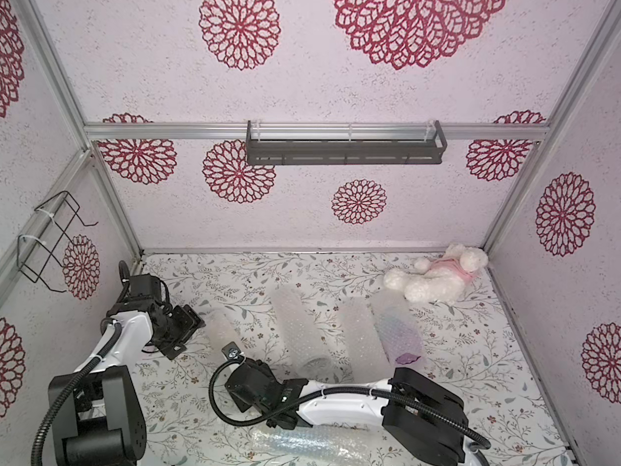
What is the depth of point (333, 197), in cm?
113.7
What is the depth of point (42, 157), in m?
0.824
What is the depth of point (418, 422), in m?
0.496
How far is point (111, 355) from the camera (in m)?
0.516
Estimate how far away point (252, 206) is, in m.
1.154
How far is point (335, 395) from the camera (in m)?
0.600
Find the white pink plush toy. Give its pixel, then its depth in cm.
(436, 281), 101.0 cm
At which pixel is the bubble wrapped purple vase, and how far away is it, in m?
(399, 332), 0.930 m
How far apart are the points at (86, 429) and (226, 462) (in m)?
0.423
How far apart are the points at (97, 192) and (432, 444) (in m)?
1.045
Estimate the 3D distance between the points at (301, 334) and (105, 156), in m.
0.719
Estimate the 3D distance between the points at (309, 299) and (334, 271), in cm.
14.0
